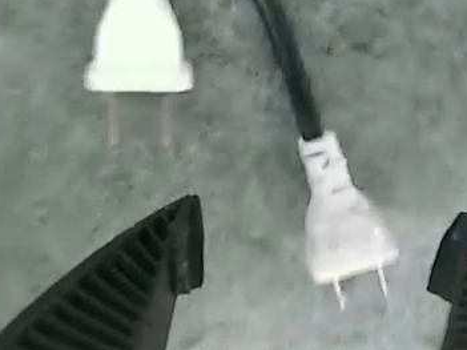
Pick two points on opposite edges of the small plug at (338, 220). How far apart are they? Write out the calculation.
Real size ≈ 1.9 cm
Endpoints: (307, 236), (371, 204)
Size in the image = √((371 − 307)² + (236 − 204)²) = 72 px
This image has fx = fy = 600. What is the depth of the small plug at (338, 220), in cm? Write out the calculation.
Distance = focal length × real size / size in the image = 600 × 1.9 / 72 = 15.8 cm
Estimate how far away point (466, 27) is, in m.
0.15
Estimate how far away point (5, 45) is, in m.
0.15
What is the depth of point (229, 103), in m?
0.16
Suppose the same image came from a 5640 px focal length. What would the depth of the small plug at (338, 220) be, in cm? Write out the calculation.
Distance = focal length × real size / size in the image = 5640 × 1.9 / 72 = 148.8 cm
